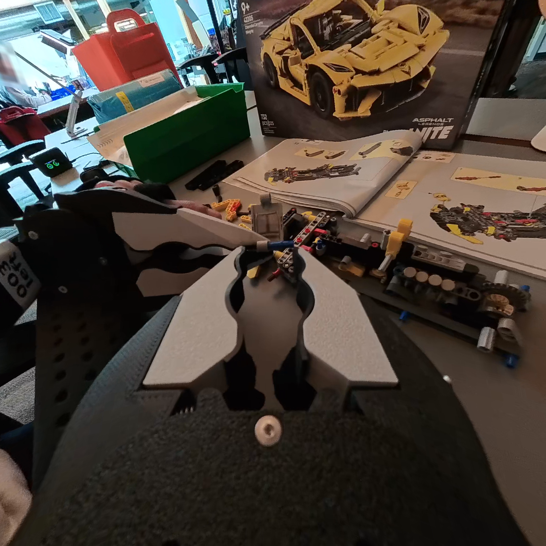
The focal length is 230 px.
Query: What's the camera's distance to pixel (336, 126), in cm?
Result: Roughly 41.6 cm
Query: What's the distance from my viewpoint to pixel (308, 432), in cm?
Result: Roughly 4.9 cm
Query: Estimate the distance that separates pixel (66, 36) and pixel (336, 126). (Unit: cm)
Result: Roughly 404.0 cm
Query: What's the distance from my viewpoint to pixel (66, 36), in cm?
Result: Roughly 257.6 cm
Query: What distance separates pixel (102, 35) from the camera, in cm?
Result: Roughly 93.5 cm
Query: How long would a straight line from pixel (97, 380) to pixel (283, 100) be, in cm?
Result: Roughly 53.9 cm
